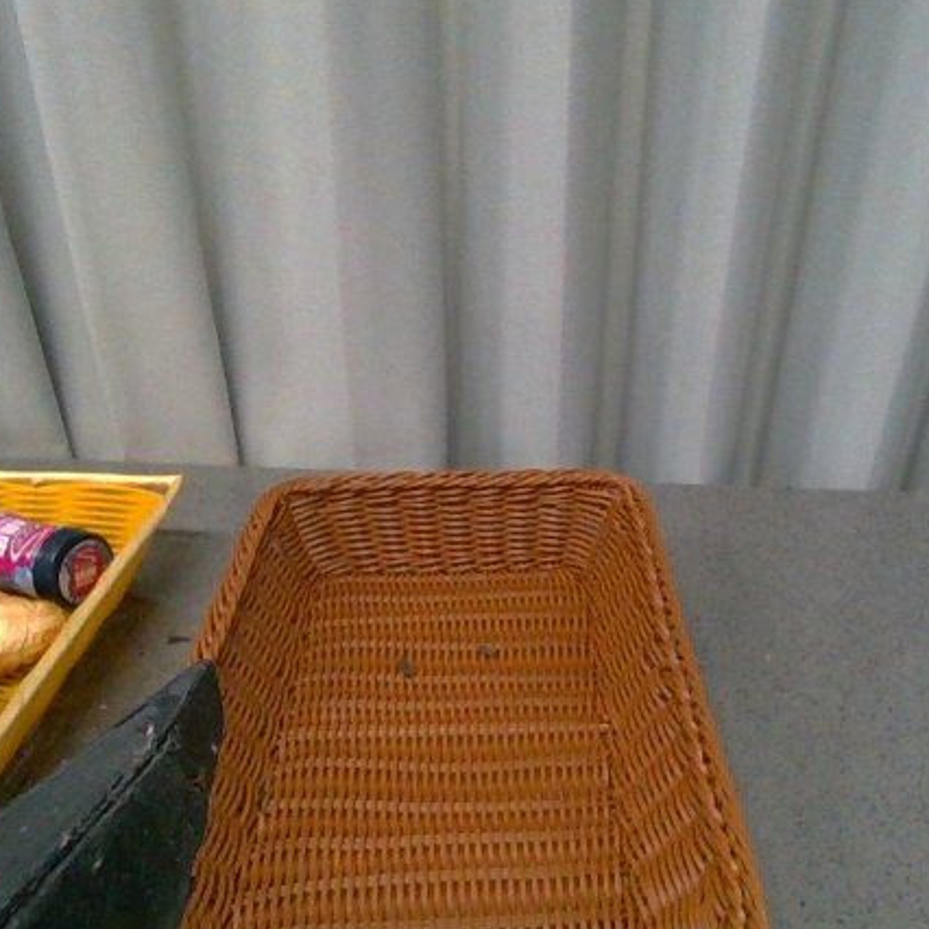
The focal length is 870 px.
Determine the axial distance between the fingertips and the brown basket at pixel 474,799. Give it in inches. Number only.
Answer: 7.9
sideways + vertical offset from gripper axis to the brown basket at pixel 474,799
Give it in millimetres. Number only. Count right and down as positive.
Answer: -17, 259
